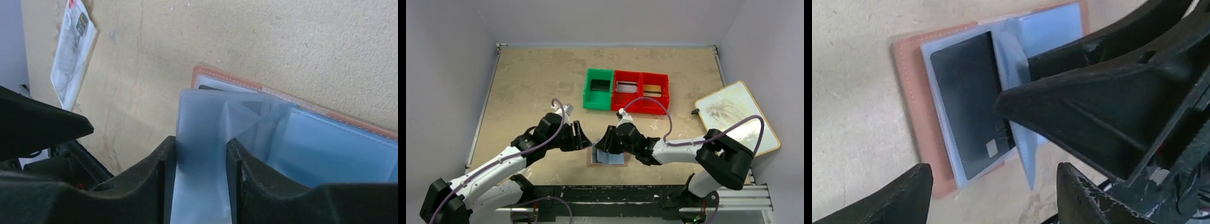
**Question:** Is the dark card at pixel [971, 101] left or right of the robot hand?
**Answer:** left

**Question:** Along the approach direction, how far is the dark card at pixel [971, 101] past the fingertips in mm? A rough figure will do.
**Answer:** 83

